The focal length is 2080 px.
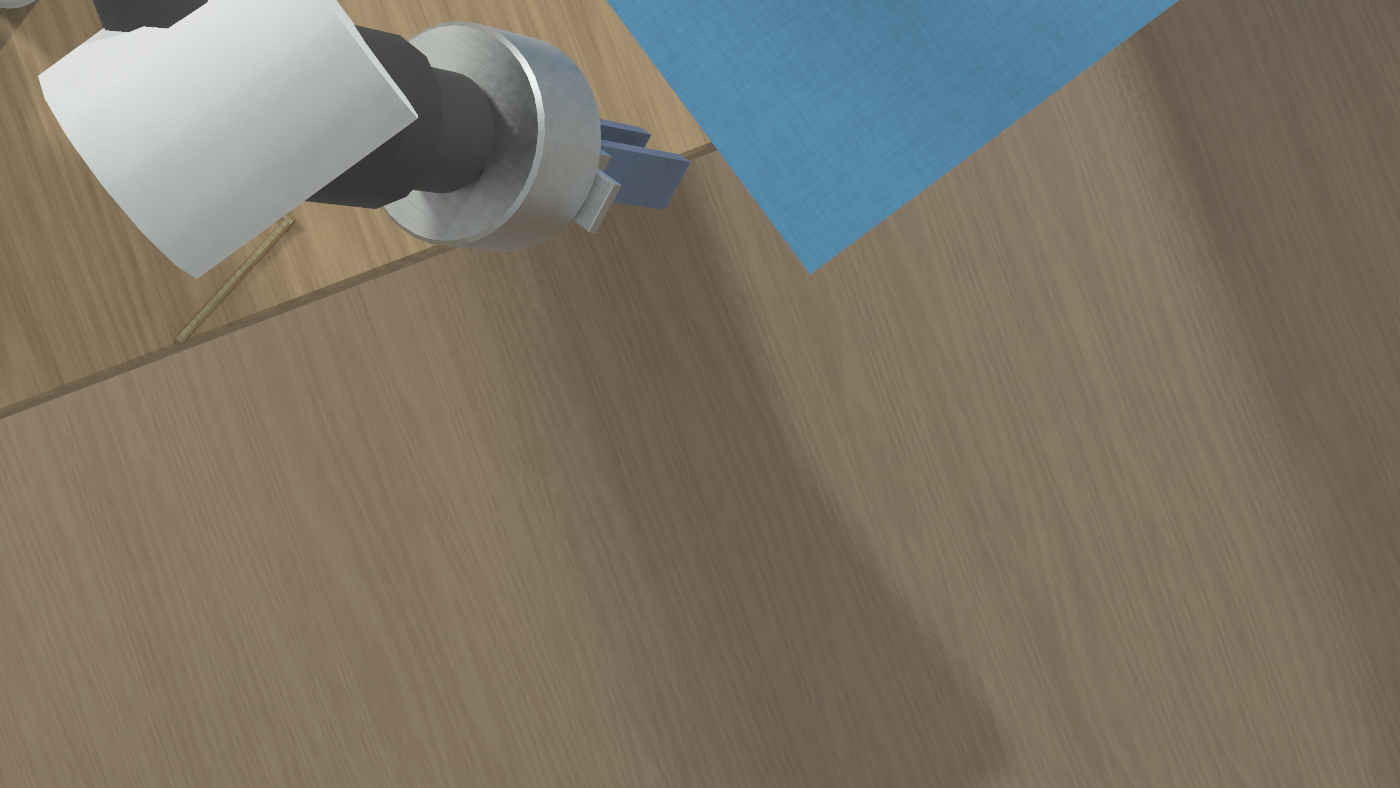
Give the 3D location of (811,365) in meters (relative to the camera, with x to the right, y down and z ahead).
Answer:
(0.093, -0.024, 1.736)

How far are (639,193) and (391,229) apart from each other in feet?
0.63

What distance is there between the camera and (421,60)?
27.56 inches

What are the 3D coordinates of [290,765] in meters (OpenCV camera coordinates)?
(-0.343, 0.311, 1.737)

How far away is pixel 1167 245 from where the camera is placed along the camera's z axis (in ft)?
5.69

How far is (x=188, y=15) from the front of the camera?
0.62 metres

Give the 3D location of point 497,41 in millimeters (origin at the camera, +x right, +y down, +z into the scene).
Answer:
(-72, -126, 743)

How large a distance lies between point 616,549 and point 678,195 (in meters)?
0.30

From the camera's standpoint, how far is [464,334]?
1735 millimetres

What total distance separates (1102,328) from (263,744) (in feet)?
2.57

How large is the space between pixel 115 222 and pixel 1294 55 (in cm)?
108.8

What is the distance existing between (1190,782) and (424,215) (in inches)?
46.07

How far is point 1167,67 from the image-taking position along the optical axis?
173.4cm

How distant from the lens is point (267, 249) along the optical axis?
1.00 metres

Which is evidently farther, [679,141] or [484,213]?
[679,141]

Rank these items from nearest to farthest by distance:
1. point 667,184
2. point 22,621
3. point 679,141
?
point 667,184 < point 679,141 < point 22,621

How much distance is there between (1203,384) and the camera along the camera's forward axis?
1.74 m

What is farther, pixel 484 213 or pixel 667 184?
pixel 667 184

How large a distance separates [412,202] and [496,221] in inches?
1.51

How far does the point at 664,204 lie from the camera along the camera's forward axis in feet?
2.87

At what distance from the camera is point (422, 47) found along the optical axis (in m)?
0.76

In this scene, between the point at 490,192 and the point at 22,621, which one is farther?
the point at 22,621

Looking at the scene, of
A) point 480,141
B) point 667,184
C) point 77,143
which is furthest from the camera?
point 667,184
